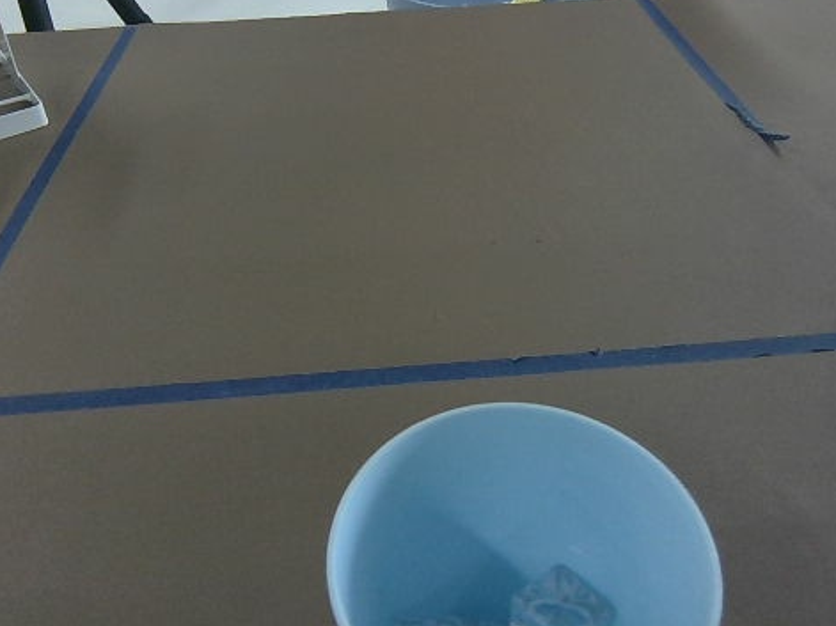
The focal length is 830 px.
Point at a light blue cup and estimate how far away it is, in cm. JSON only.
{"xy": [487, 495], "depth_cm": 20.6}
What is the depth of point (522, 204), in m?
0.42
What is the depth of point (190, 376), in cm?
32.7
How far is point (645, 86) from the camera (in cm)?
52.2
